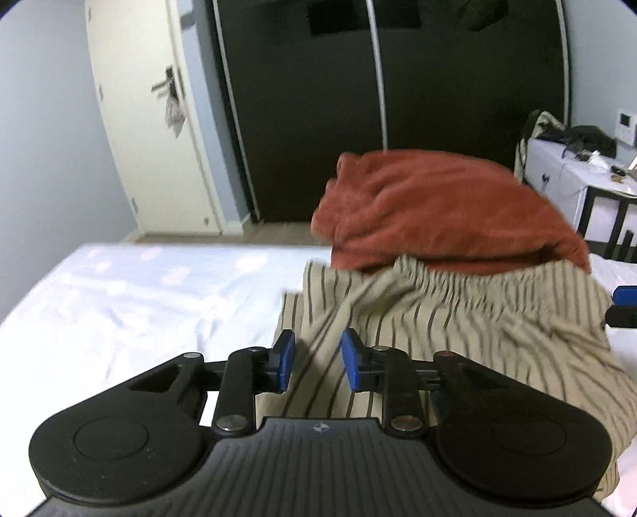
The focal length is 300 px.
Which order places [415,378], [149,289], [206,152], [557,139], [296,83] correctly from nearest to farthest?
[415,378]
[149,289]
[557,139]
[296,83]
[206,152]

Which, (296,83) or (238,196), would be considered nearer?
(296,83)

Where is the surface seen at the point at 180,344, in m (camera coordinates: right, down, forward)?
(-0.202, 0.117, 0.373)

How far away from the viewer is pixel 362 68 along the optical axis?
981 mm

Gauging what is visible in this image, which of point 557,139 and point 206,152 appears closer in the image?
point 557,139

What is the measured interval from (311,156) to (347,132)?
0.670 ft

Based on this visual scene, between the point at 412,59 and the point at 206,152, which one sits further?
the point at 206,152

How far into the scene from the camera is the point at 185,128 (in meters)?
1.233

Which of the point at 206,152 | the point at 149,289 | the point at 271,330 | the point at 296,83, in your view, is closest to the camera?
the point at 271,330

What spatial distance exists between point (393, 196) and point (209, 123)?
1.255 meters

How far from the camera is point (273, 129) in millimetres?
1229

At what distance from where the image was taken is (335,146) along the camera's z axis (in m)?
1.218

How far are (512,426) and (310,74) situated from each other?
130.0 centimetres

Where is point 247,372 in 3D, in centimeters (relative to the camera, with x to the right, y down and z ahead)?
(-2.2, 3.3, 8.2)

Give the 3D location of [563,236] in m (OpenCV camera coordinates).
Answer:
(0.229, -0.026, 0.205)

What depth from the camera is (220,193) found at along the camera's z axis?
4.641 feet

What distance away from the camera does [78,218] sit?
4.087 ft

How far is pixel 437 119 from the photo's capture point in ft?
3.359

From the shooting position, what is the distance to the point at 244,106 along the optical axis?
1.192 meters

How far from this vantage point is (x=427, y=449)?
49 millimetres

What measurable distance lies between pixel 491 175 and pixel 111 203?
1959mm

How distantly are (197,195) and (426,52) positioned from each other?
1319 millimetres

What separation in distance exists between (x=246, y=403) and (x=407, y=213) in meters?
0.237
